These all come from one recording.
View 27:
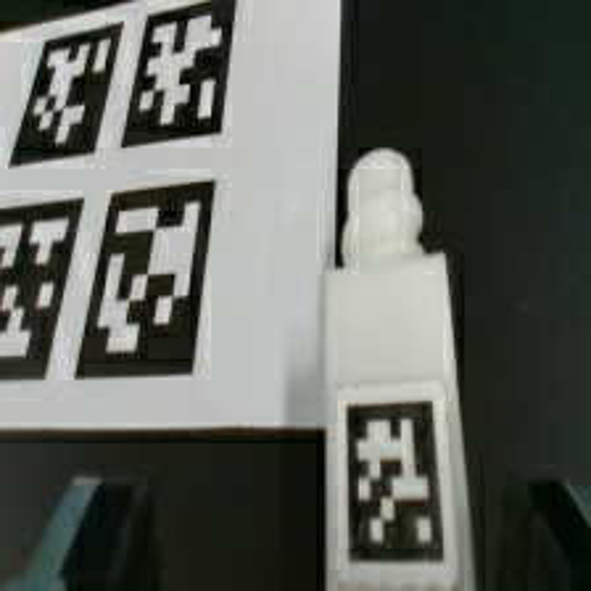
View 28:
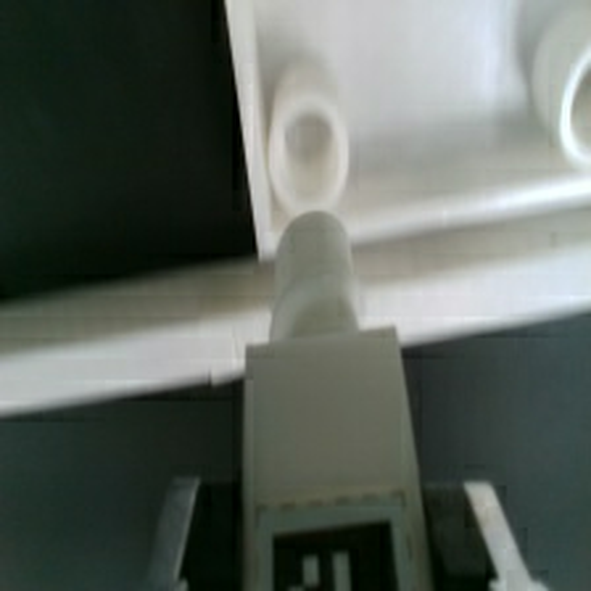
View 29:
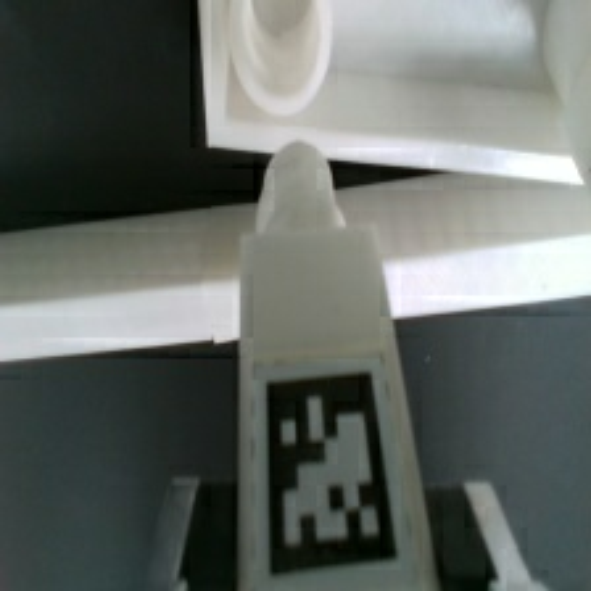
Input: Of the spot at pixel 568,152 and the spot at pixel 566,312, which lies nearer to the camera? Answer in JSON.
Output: {"answer": "spot at pixel 568,152"}
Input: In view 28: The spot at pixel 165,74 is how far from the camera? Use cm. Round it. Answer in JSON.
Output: {"answer_cm": 19}
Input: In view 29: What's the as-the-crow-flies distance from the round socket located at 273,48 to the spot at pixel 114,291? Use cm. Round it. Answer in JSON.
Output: {"answer_cm": 9}
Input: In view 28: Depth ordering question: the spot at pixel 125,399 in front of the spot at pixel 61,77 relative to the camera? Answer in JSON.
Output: {"answer": false}
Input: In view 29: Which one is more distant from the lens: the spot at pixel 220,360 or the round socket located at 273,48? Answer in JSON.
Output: {"answer": "spot at pixel 220,360"}
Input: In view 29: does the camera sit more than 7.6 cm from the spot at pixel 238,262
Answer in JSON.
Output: {"answer": true}
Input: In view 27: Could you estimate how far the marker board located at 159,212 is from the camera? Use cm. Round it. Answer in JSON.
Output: {"answer_cm": 16}
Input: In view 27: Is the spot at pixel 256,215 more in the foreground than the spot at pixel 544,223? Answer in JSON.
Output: {"answer": false}
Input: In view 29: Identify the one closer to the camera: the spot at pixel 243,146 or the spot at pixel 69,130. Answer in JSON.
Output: {"answer": "spot at pixel 243,146"}
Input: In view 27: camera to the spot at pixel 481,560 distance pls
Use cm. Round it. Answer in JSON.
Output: {"answer_cm": 11}
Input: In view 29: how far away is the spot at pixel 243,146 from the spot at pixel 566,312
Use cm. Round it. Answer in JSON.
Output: {"answer_cm": 19}
